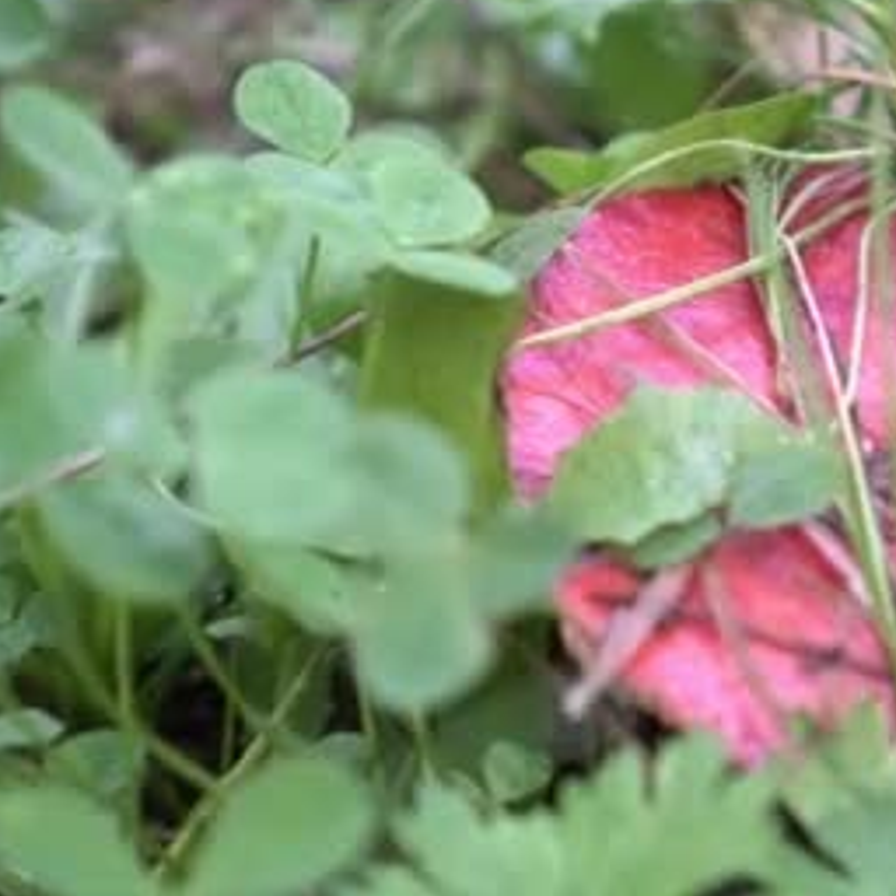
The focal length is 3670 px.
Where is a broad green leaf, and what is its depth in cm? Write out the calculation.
Location: (680, 148)
Edges: (544, 180), (813, 117)
Apparent span = sqrt((813 - 544)**2 + (180 - 117)**2) = 276 px
Real span ~ 3.3 cm
Depth = focal length * real span / apparent span = 3670 * 3.3 / 276 = 43.9 cm
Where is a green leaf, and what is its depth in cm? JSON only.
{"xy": [575, 890], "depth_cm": 33.3}
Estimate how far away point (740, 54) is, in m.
0.57
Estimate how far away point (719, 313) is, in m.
0.42
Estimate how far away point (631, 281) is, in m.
0.42
